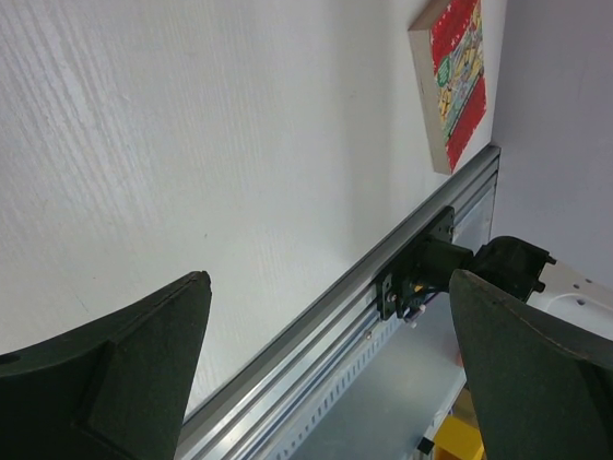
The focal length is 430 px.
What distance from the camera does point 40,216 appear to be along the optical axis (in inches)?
7.95

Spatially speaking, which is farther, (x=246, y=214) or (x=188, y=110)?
(x=246, y=214)

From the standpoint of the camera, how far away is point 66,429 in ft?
0.234

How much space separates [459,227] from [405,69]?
1.081 feet

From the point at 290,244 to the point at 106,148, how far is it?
17.0 centimetres

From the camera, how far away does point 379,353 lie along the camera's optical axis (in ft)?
1.844

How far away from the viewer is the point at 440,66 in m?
0.435

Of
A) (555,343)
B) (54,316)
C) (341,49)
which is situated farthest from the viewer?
(341,49)

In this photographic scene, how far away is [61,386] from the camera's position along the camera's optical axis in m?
0.070

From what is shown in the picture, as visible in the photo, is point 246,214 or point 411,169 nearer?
point 246,214

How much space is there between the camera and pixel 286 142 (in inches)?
12.44

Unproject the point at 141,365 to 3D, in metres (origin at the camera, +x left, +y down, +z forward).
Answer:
(0.037, 0.031, 0.098)

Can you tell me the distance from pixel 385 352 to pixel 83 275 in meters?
0.438

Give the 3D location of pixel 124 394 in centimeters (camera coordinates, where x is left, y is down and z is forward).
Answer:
(3.8, 3.5, 9.1)

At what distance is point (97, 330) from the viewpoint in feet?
0.311

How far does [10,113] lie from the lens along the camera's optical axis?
0.181m

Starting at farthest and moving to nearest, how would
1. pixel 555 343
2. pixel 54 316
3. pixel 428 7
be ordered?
pixel 428 7 > pixel 54 316 > pixel 555 343

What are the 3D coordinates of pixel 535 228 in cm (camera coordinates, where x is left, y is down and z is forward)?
(-42.3, -0.2, 76.4)

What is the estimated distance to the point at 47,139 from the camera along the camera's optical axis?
19.5cm

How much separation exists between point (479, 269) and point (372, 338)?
153 mm

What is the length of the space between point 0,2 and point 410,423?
2.646ft

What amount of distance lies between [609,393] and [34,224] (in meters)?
0.222

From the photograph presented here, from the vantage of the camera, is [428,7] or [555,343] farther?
[428,7]
